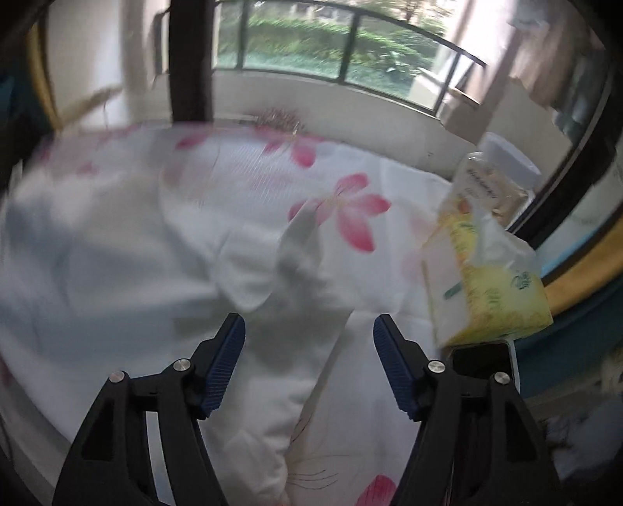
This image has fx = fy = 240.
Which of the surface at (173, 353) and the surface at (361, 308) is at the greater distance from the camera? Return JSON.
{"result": "surface at (361, 308)"}

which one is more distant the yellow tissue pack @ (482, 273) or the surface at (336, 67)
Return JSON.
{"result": "surface at (336, 67)"}

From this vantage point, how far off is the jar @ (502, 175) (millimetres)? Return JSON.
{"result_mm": 146}

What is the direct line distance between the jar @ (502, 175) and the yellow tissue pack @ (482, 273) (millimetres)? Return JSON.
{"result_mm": 94}

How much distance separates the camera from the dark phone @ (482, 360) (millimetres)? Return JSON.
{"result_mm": 136}

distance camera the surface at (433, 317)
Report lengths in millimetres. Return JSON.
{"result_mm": 159}

